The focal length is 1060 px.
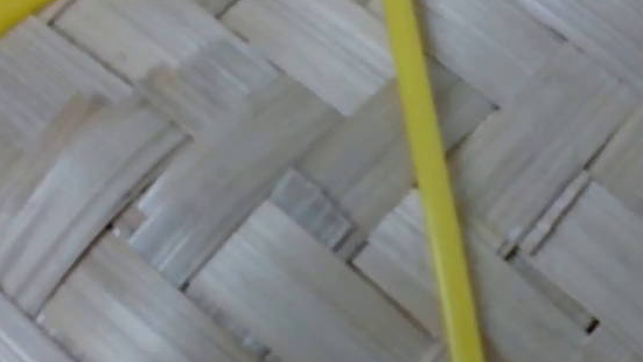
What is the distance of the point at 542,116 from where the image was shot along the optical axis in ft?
0.47

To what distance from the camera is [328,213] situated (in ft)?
0.45

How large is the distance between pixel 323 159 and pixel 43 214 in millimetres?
36

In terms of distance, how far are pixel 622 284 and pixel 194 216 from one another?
0.06m

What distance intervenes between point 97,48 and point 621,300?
7.9cm

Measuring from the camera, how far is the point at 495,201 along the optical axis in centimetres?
13.7

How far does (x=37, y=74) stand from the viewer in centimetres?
15.3

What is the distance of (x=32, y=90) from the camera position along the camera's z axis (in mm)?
152

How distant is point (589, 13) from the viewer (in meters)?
0.15

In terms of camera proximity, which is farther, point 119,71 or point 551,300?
point 119,71

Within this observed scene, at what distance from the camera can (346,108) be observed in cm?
14.5

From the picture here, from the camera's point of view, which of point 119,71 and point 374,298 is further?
point 119,71

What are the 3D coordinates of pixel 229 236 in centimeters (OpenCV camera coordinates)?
(-1.1, 0.7, 13.6)

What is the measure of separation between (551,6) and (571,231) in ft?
0.12

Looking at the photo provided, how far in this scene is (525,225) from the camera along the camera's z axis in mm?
134

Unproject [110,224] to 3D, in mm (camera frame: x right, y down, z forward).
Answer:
(-27, 6, 141)

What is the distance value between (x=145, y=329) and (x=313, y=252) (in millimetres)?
23

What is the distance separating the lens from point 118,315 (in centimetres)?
13.6

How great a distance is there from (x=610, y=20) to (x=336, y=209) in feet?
0.16

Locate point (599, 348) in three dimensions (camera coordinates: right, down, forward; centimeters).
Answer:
(3.4, 2.0, 12.6)
